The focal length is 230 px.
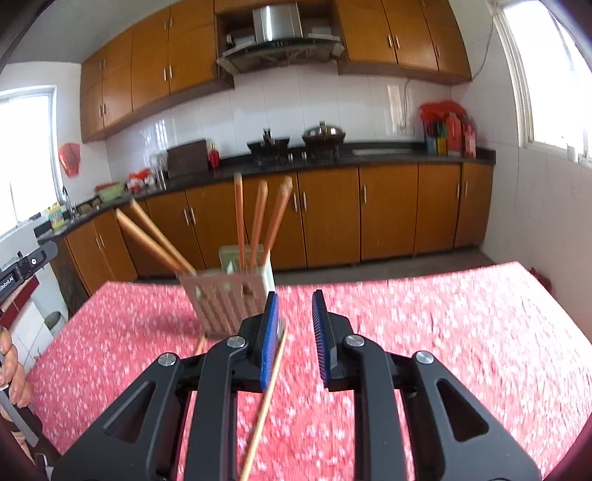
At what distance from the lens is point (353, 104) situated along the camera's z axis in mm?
1621

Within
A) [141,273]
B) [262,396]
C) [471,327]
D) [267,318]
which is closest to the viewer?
[267,318]

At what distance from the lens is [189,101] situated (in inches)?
64.02

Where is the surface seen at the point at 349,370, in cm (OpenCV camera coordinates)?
(1.8, 4.4, 6.7)

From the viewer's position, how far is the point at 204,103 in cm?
163.8

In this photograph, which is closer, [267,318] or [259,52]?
[267,318]

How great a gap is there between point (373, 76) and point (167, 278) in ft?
8.181

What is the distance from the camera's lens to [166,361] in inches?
2.49

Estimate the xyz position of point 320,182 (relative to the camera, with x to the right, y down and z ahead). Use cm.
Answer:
(15.3, -35.0, 136.1)

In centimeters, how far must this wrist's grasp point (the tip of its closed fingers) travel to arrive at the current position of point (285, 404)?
20.6

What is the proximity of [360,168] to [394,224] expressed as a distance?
0.459 metres

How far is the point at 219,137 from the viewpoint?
1.769 m

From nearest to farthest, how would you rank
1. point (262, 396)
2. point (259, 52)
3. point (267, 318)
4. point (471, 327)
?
point (267, 318) → point (262, 396) → point (471, 327) → point (259, 52)

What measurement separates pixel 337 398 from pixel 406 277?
4.510ft

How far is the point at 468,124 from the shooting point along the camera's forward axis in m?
1.215

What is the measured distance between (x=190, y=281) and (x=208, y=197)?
1.243m

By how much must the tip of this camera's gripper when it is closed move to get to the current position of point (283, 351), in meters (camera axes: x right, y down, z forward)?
(-0.020, 0.135, 0.195)

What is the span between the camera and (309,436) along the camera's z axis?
193mm

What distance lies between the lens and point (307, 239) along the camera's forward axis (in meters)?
1.530

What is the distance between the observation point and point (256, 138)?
176.8 centimetres

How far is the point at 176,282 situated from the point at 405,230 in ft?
5.939

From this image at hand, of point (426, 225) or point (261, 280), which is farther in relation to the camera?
point (426, 225)

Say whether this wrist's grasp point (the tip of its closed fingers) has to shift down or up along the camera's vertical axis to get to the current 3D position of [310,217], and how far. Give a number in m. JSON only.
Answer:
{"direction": "up", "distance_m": 0.182}

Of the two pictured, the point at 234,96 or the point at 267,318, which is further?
the point at 234,96

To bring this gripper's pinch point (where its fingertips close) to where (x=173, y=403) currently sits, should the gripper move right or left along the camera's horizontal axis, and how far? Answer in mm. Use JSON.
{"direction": "left", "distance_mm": 40}

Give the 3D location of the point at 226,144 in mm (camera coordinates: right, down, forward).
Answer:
(-599, -829, 1793)

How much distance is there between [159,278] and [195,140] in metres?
1.256
